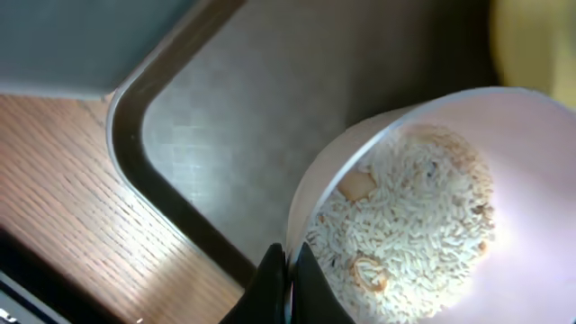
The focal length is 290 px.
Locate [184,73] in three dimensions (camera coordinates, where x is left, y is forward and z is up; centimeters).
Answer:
(6.3, 18.4, 5.5)

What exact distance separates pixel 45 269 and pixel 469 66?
1.077 ft

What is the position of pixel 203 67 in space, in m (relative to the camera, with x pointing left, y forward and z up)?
(0.051, 0.183, 0.059)

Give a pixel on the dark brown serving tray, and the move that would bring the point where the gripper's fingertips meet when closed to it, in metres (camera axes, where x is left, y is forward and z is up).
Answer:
[226,108], offset (0.038, 0.093, 0.069)

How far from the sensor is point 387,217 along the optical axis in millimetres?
137

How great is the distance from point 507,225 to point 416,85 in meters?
0.095

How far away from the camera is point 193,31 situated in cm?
17.3

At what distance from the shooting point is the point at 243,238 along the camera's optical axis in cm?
20.7

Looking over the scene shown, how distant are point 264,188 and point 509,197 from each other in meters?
0.135

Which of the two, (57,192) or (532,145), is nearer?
(532,145)

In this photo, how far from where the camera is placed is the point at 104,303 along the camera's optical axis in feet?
0.729

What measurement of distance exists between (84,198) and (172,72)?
11.0 centimetres

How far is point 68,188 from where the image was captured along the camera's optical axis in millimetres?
202

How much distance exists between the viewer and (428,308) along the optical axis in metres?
0.139

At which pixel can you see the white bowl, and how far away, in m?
(423, 198), 0.135 m

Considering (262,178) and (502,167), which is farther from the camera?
(262,178)

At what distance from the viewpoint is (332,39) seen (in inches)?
7.05

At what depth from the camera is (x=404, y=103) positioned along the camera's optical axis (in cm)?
18.7

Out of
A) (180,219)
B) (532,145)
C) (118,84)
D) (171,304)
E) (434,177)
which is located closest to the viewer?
(532,145)
